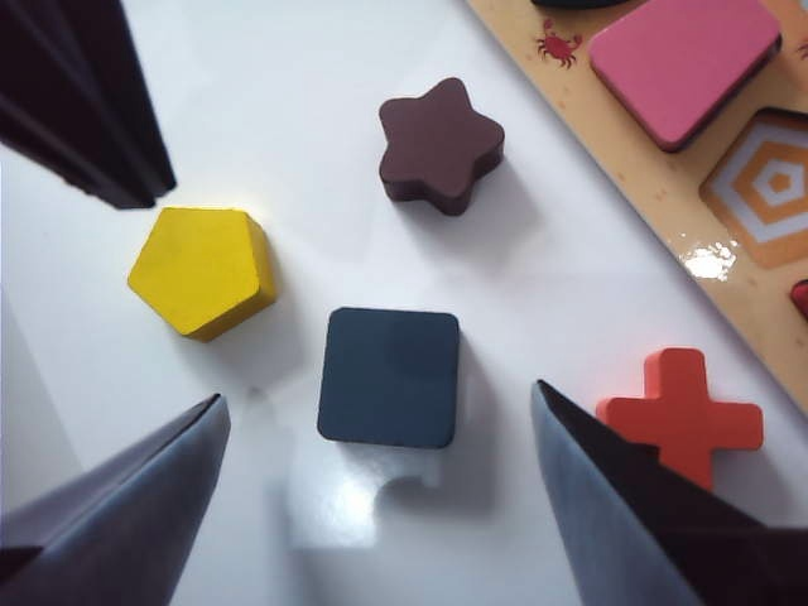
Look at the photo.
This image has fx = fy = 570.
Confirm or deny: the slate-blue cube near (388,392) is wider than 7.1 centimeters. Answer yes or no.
No

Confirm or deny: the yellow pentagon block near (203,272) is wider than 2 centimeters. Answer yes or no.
Yes

